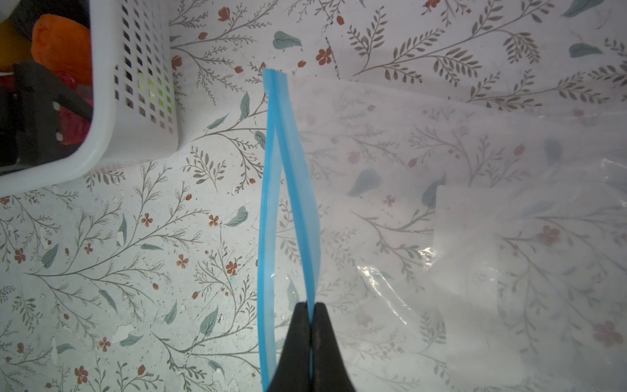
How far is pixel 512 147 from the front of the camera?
18.4 cm

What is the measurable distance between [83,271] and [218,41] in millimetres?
296

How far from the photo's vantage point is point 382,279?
0.20 m

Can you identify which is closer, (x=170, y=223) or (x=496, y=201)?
(x=496, y=201)

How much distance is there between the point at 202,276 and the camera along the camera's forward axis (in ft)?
0.75

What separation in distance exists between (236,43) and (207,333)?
288 millimetres

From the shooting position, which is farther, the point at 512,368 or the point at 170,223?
the point at 170,223

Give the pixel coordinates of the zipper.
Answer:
(302, 203)

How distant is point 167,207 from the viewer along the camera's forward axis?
0.24 m

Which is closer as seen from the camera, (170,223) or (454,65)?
(454,65)

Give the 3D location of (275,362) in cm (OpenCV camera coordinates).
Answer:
(-3.5, 15.4, 20.9)

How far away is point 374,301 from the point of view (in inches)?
7.76

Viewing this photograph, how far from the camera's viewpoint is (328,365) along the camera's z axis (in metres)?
0.06

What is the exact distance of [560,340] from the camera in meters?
0.17

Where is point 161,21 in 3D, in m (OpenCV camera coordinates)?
(-0.155, -0.163, 0.225)

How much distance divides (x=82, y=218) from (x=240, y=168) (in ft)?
0.69

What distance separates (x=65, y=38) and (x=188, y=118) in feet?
0.41

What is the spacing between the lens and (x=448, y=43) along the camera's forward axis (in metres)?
0.20
